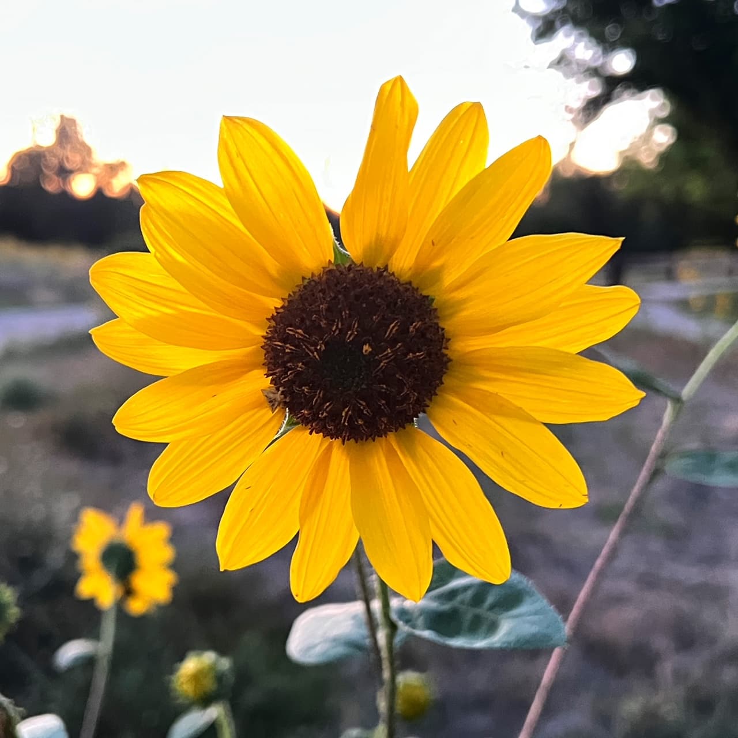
I need the length of the yellow sunflower petal seen at (549,383). Use cm.
3.0
How wide is the flower disk florets seen at (356,353) from the gripper's point of view in cm?
3.1
What width must the gripper clear to close on the small yellow sunflower seen at (364,346) in cm?
8.7
Based on this photo, what's the distance between the green leaf seen at (481,613) and the flower disk florets seen at (356,353) in cm?
5.1
